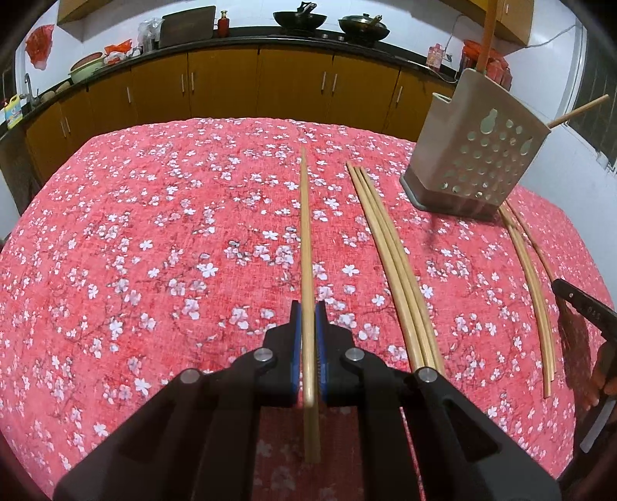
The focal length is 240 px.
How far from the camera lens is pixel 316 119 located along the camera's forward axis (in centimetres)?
120.1

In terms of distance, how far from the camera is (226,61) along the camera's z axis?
865mm

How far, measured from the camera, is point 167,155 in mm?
219

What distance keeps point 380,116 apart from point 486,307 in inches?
53.83

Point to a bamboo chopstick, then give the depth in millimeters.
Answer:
(305, 231), 167 millimeters

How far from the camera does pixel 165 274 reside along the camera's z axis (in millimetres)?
132

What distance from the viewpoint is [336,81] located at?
1.020 m

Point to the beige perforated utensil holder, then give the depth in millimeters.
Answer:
[478,154], 159 millimeters

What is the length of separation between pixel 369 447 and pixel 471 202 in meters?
0.249

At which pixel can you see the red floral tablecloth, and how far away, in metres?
(154, 251), 0.141 metres

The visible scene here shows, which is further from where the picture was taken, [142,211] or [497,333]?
[142,211]

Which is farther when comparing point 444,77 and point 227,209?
point 444,77

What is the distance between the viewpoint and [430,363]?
113 millimetres

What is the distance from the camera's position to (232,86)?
0.989 metres

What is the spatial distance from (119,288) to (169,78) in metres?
1.370

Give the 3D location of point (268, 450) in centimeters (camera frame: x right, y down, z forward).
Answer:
(-1.8, 9.3, 8.0)

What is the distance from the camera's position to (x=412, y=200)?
0.709ft

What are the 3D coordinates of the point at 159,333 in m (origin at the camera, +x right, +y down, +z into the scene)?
(-0.083, 0.046, 0.108)

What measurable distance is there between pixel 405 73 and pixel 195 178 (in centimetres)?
136.0

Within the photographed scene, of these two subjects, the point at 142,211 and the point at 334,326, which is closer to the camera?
the point at 334,326
